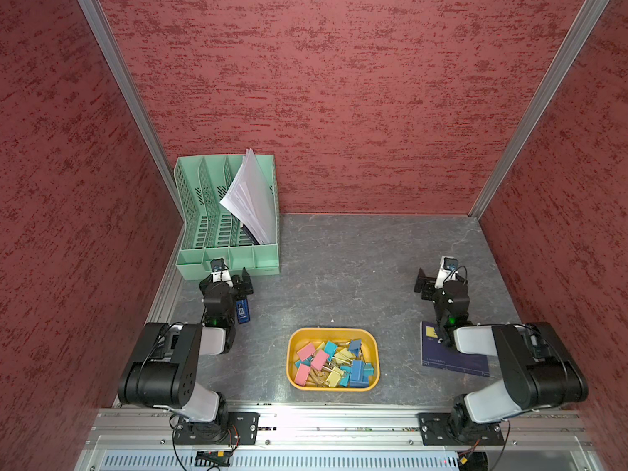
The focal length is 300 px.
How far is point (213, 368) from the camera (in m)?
0.85
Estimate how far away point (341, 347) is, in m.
0.87
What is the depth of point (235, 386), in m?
0.82
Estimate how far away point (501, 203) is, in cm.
110.6
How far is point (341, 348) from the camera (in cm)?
85.9
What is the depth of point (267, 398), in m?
0.81
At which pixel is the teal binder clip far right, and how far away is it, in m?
(329, 350), 0.842 m
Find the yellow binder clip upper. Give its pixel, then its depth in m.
(333, 378), 0.804 m
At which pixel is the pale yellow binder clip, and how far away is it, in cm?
(343, 356), 84.7 cm
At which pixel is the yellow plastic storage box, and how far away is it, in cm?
(370, 337), 84.7 cm
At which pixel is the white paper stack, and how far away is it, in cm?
(250, 196), 95.6 cm
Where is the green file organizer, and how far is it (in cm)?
(211, 233), 111.1 cm
